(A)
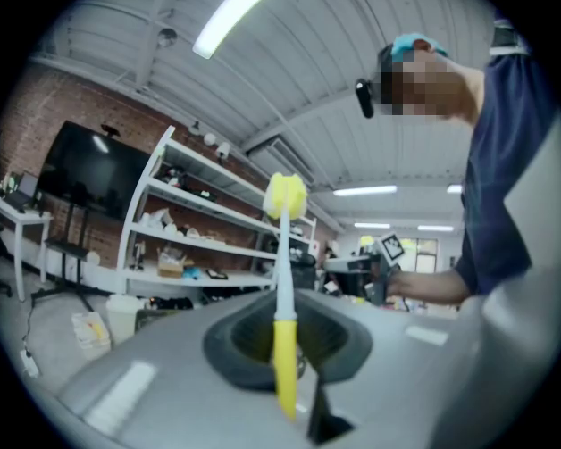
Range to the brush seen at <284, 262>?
0.4 ft.
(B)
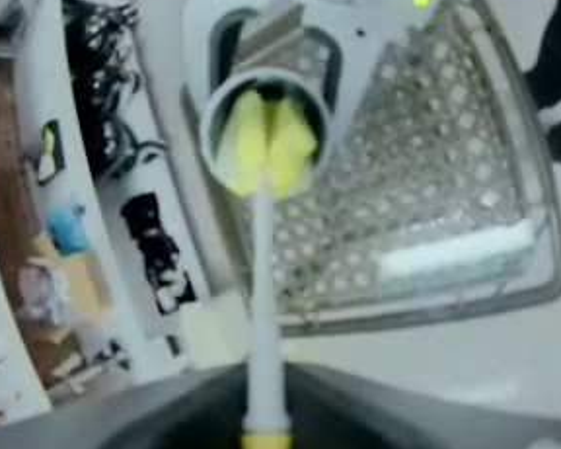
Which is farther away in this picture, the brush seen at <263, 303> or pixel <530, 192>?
Pixel <530, 192>.
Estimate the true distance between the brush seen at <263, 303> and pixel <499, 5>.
2.6 ft.
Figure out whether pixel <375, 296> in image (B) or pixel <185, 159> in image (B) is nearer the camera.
Pixel <375, 296> in image (B).
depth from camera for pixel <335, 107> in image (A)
3.6 ft.
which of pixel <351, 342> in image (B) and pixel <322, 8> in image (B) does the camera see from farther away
Pixel <351, 342> in image (B).
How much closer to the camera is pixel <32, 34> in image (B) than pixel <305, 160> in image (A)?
4.6 ft.
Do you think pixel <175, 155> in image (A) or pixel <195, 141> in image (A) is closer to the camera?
Pixel <175, 155> in image (A).
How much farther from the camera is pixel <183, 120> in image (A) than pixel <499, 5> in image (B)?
3.0 ft.
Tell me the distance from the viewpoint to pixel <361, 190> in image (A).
7.8 ft.
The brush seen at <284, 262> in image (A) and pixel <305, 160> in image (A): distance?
8.8 ft.
